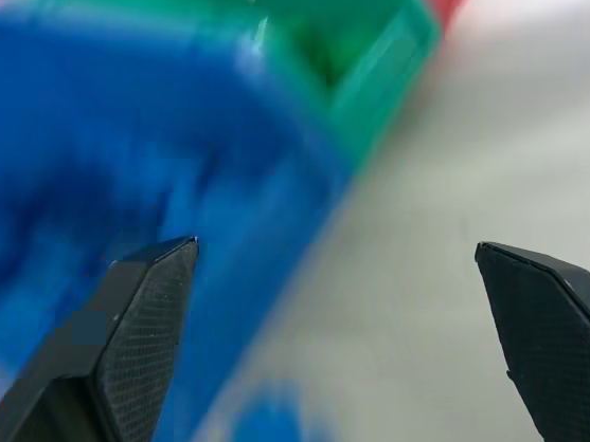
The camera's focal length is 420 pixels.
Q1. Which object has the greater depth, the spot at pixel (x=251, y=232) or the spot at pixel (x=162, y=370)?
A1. the spot at pixel (x=251, y=232)

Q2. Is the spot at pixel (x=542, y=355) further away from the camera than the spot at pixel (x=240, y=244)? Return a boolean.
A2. false

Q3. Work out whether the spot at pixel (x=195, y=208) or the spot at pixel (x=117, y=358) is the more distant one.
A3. the spot at pixel (x=195, y=208)

